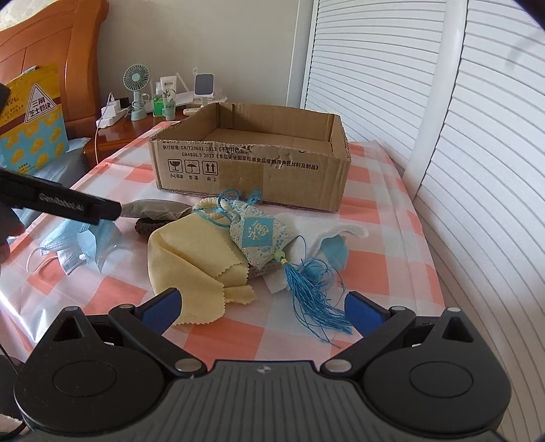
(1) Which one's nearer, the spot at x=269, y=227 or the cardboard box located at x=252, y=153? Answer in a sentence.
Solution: Checking the spot at x=269, y=227 against the cardboard box located at x=252, y=153, the one with less depth is the spot at x=269, y=227.
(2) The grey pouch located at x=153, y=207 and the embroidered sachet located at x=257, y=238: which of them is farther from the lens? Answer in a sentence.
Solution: Between the embroidered sachet located at x=257, y=238 and the grey pouch located at x=153, y=207, the one that lies farther from the camera is the grey pouch.
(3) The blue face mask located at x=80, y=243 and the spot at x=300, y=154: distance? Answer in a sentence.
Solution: The estimated distance from the spot at x=300, y=154 to the blue face mask located at x=80, y=243 is 25.1 cm.
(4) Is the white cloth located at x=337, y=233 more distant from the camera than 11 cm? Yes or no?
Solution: Yes
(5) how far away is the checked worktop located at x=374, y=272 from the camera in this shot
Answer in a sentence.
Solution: The camera sees the checked worktop located at x=374, y=272 at a depth of 24.6 cm.
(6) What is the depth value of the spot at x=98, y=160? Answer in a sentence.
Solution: The spot at x=98, y=160 lies at roughly 63.5 cm from the camera.
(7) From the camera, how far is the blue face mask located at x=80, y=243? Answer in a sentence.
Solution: The distance between the lens and the blue face mask located at x=80, y=243 is 20.1 cm.
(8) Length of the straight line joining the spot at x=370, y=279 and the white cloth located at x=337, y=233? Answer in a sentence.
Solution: Going straight from the spot at x=370, y=279 to the white cloth located at x=337, y=233 covers 7.5 cm.
